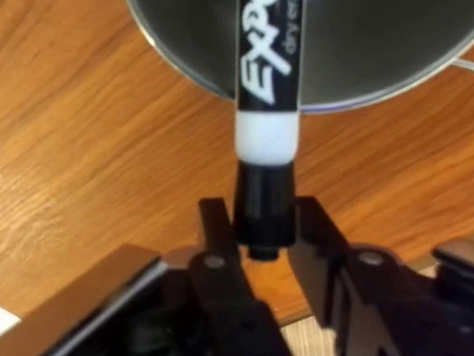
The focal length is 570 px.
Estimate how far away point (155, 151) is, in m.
0.260
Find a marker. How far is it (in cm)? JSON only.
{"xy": [269, 161], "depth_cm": 14.9}
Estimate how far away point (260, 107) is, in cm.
14.4
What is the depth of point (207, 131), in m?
0.251
